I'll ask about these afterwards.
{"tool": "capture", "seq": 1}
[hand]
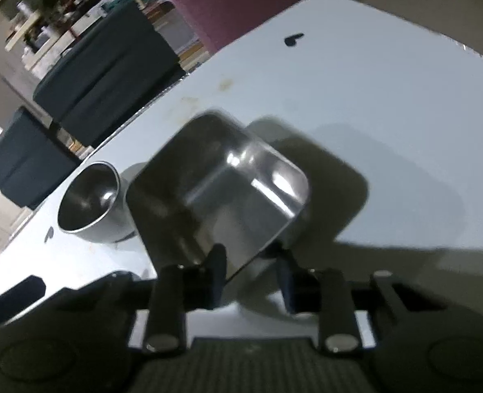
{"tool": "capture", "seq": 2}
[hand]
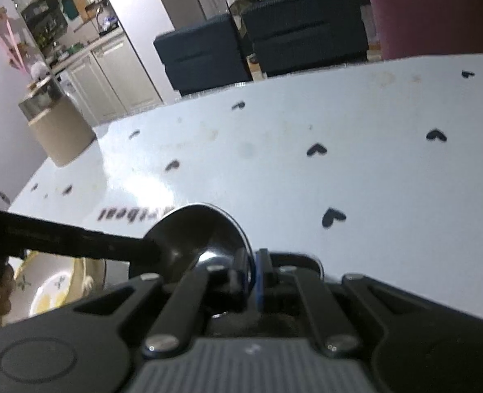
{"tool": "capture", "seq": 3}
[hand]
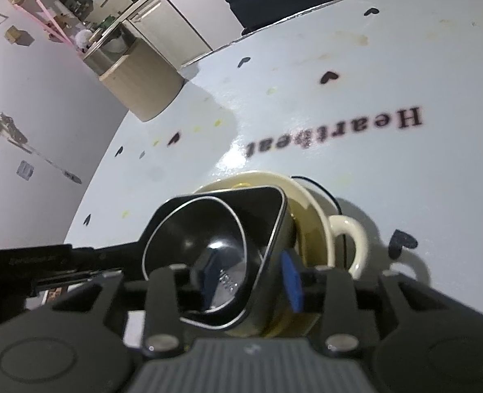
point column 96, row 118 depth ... 46 inches
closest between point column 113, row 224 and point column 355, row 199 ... point column 355, row 199
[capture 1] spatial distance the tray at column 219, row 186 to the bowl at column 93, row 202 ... 7 inches
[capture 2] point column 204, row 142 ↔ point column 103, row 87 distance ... 98 inches
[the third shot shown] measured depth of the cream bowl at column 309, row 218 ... 8 inches
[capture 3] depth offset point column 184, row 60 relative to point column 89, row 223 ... 73 inches
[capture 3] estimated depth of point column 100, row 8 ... 100 inches
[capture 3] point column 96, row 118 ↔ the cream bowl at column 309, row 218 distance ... 48 inches
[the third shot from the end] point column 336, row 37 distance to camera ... 11 inches
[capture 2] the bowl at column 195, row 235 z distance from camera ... 9 inches
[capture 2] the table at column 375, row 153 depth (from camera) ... 14 inches
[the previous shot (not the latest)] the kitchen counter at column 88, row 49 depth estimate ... 88 inches
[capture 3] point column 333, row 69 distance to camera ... 16 inches
